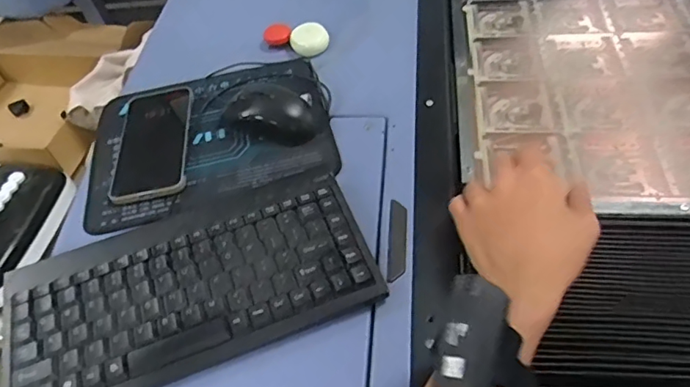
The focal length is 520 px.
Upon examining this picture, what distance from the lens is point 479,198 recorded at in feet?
1.362

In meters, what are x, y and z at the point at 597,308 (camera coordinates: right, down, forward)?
(0.199, 0.090, 0.412)

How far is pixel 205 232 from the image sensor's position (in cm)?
45.7

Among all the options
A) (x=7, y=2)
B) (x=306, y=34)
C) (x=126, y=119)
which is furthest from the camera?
(x=7, y=2)

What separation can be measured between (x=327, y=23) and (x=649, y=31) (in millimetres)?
403

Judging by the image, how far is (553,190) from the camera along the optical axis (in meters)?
0.392

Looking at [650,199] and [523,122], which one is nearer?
[650,199]

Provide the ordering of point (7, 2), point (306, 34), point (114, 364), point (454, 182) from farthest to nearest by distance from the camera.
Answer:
point (7, 2), point (306, 34), point (454, 182), point (114, 364)

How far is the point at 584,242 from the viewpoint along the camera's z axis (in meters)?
0.363

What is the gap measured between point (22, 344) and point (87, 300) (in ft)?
0.179

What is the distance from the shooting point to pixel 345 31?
703 millimetres

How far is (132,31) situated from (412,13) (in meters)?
0.627

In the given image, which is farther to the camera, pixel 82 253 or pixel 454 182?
pixel 454 182

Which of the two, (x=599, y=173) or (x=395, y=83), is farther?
(x=395, y=83)

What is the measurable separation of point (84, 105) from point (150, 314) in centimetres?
64.0

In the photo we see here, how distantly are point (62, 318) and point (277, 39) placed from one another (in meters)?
0.448

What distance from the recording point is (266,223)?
0.458 metres

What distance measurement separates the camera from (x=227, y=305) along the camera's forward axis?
16.35 inches

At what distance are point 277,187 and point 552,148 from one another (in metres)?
0.272

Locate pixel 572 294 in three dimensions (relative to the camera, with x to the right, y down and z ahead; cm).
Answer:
(18.2, 8.1, 42.0)

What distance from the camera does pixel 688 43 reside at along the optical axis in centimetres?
59.7

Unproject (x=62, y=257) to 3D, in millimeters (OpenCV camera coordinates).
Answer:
(-243, 55, 451)

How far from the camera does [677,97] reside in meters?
0.543
